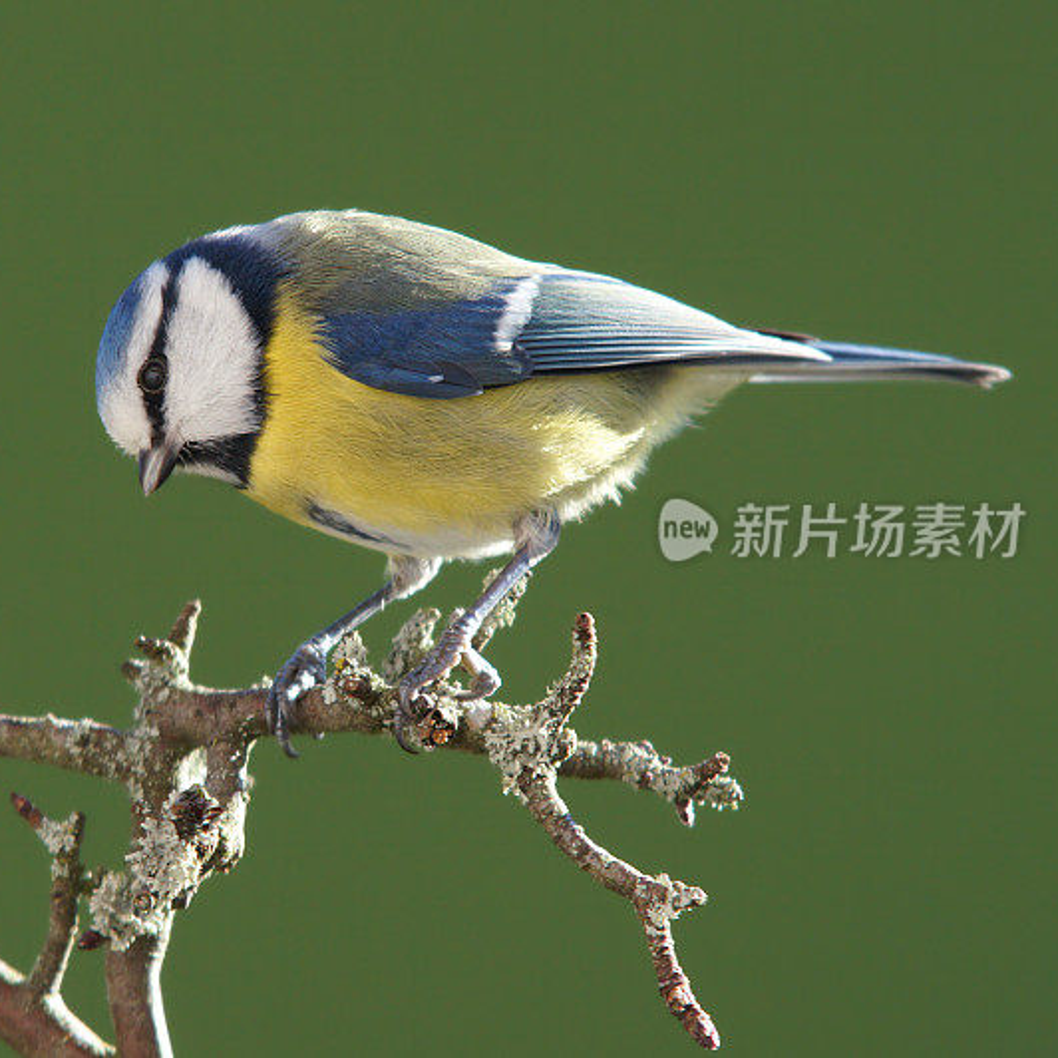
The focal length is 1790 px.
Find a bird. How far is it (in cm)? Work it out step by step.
Position in the image: (422, 400)
Edges: (96, 400), (1003, 376)
Apparent size = sqrt((1003 - 96)**2 + (400 - 376)**2) = 907 px
Actual size ~ 11.0 cm
Depth = focal length * actual size / apparent size = 1790 * 11.0 / 907 = 21.7 cm
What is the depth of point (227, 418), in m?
0.216
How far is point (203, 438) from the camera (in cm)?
21.7
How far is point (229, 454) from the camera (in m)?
0.218
